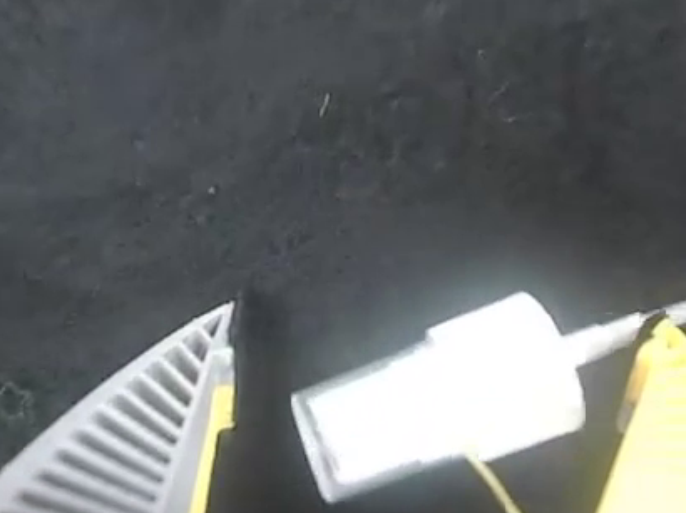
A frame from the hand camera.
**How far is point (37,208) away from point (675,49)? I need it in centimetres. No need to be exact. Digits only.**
11

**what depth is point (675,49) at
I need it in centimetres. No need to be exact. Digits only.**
12

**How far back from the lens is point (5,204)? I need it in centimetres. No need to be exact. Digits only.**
12

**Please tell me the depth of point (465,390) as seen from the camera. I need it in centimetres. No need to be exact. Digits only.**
13

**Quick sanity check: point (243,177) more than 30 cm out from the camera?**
No.

